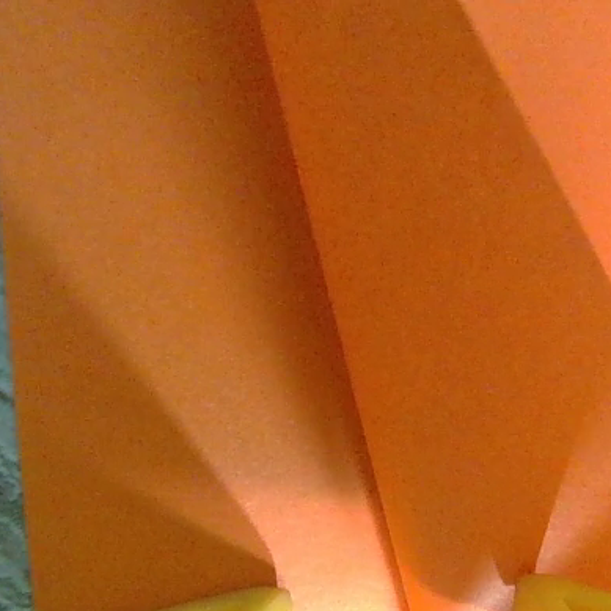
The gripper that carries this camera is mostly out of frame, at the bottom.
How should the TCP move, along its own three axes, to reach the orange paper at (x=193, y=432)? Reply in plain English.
2.2 centimeters to the left, 3.6 centimeters up and 0.9 centimeters back in the hand's frame.

